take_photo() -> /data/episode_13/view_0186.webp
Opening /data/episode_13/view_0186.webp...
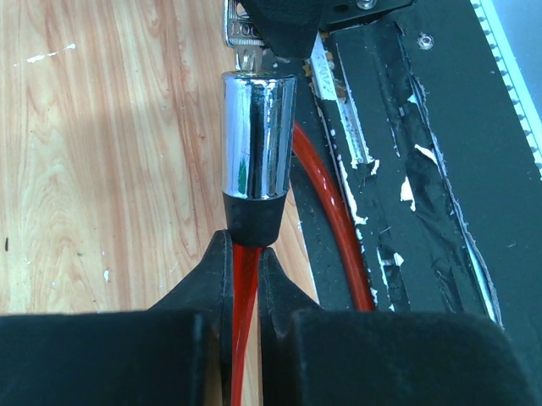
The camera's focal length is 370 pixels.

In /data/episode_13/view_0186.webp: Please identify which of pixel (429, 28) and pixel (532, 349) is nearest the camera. pixel (532, 349)
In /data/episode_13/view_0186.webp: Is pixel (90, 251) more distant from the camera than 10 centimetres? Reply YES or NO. YES
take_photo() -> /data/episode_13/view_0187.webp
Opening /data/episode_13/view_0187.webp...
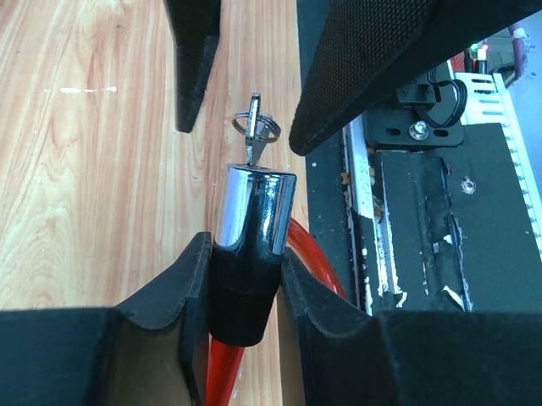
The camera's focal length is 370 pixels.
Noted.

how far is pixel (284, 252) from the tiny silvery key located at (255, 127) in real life around 4.3 centimetres
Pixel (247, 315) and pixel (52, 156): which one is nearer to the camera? pixel (247, 315)
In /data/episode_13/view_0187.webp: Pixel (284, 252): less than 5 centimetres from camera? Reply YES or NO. NO
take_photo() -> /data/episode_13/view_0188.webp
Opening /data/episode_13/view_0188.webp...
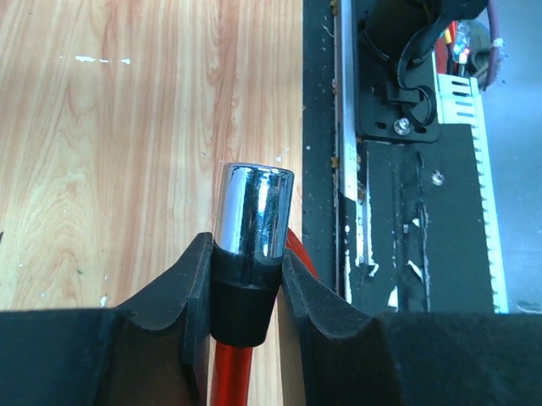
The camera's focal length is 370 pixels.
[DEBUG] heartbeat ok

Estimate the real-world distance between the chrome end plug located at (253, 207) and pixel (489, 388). around 8.7 centimetres
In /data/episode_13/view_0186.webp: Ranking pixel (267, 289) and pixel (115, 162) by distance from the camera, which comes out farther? pixel (115, 162)
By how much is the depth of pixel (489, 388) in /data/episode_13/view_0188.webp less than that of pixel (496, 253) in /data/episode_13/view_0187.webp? 21.1 centimetres
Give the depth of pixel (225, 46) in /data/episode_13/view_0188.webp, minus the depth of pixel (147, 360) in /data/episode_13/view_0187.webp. 26.2 centimetres
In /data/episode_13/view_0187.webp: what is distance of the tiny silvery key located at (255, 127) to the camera around 12.3 centimetres
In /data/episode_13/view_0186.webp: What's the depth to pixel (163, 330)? around 3.4 centimetres
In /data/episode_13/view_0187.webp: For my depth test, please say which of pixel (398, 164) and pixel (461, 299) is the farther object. pixel (398, 164)
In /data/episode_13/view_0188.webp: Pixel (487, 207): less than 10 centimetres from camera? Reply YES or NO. NO
